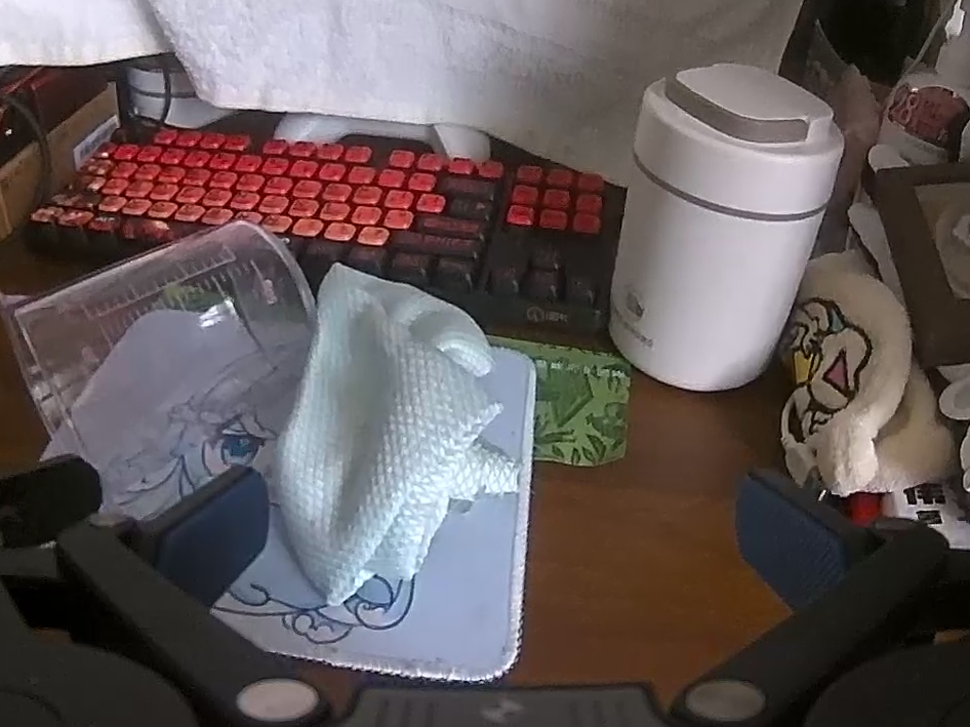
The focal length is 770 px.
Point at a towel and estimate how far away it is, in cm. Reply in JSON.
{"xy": [381, 447], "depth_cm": 24.9}
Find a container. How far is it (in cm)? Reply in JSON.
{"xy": [734, 147], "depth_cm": 28.4}
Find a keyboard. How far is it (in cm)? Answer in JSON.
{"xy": [512, 239], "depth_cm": 41.1}
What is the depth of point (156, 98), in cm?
53.9
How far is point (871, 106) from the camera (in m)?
0.44
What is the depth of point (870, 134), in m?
0.41
